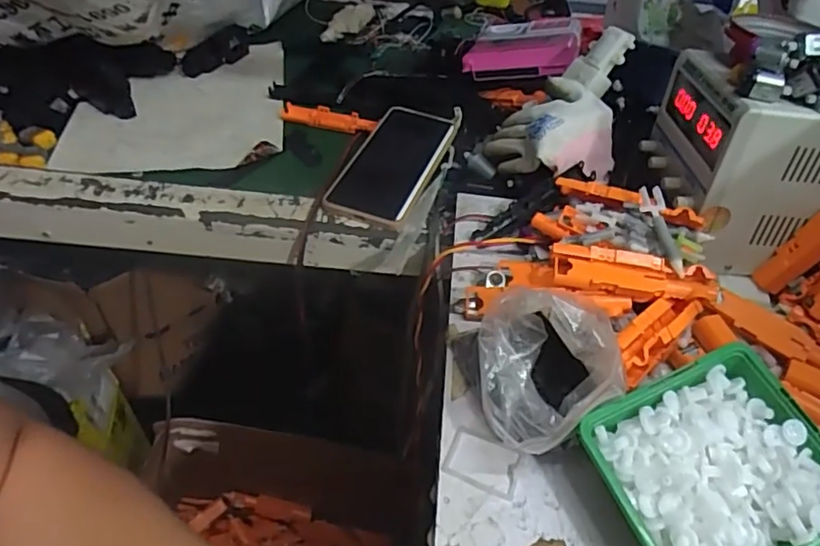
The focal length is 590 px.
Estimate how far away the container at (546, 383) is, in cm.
36.8
